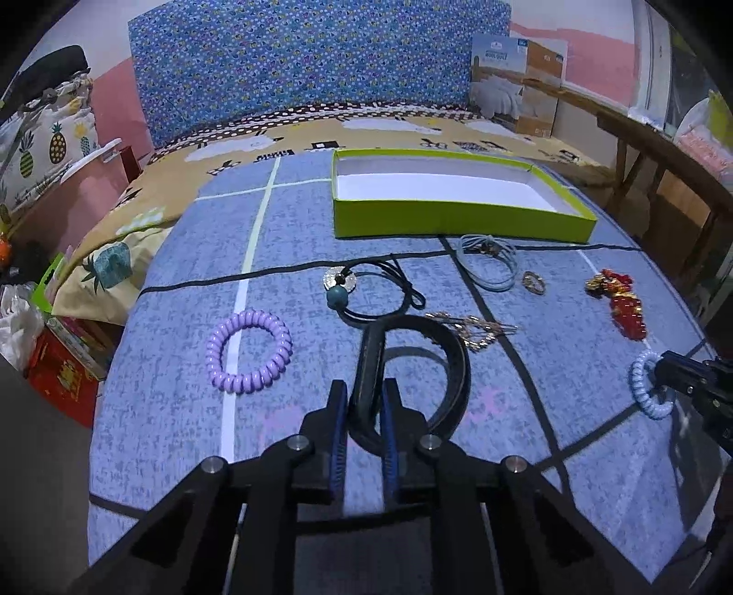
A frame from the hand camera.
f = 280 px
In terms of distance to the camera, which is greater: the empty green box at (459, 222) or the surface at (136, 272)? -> the surface at (136, 272)
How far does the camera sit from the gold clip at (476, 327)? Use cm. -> 16 centimetres
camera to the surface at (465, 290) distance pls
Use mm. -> 183 millimetres
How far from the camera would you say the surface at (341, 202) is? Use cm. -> 20 centimetres
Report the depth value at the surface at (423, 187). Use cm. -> 29 centimetres
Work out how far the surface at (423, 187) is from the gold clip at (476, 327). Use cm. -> 20 centimetres
